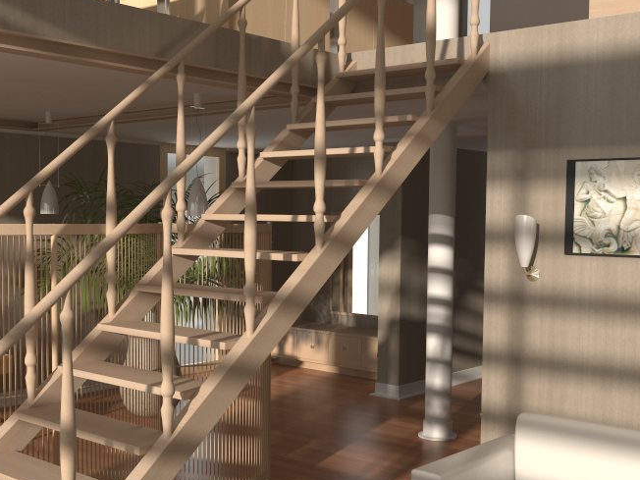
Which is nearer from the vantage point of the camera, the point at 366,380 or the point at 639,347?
the point at 639,347

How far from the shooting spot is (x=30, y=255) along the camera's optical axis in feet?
12.4

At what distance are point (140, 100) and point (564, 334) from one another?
3343 millimetres

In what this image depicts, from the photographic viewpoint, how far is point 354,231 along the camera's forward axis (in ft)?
13.0

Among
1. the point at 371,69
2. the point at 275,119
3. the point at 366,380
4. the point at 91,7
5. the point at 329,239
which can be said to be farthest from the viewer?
the point at 366,380

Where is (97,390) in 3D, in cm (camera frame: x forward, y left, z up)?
(826, 211, -143)

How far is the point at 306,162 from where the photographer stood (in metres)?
10.2

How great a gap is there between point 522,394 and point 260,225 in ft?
5.75

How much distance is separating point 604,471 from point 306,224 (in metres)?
6.58

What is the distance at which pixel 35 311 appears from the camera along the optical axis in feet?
9.09

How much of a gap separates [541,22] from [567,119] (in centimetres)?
439

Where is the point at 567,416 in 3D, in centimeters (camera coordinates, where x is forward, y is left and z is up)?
(451, -130, -93)

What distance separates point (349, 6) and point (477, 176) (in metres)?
5.29

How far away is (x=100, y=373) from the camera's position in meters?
3.69

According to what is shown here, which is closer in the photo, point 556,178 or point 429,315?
point 556,178

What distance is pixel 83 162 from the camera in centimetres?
815

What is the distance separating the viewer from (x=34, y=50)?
12.8 feet

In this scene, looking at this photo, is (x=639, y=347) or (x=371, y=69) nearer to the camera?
(x=639, y=347)

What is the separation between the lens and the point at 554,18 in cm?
845

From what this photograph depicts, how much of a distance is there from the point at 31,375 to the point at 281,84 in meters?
2.29

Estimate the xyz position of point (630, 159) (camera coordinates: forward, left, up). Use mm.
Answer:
(4262, -1523, 394)

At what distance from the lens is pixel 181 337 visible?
11.9ft

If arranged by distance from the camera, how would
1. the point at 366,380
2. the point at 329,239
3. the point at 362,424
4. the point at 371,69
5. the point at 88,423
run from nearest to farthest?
the point at 88,423
the point at 329,239
the point at 371,69
the point at 362,424
the point at 366,380
